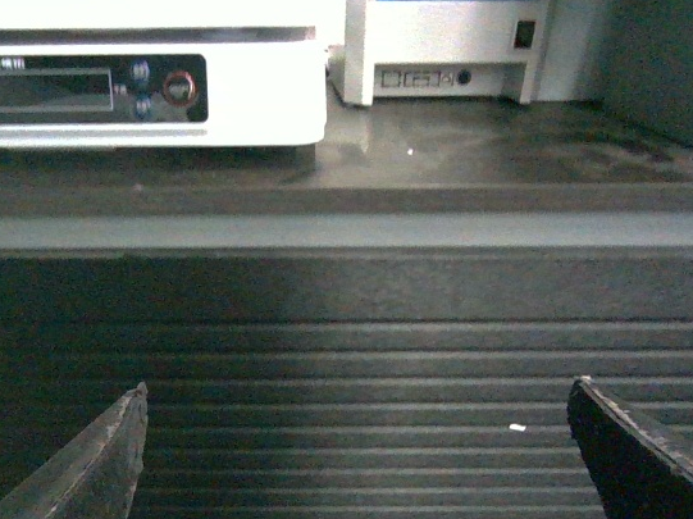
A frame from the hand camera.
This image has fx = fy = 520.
Query: Does the white box-shaped machine at [448, 40] lie closer than 700mm to the tips of the claw? (Y/N)
Result: Y
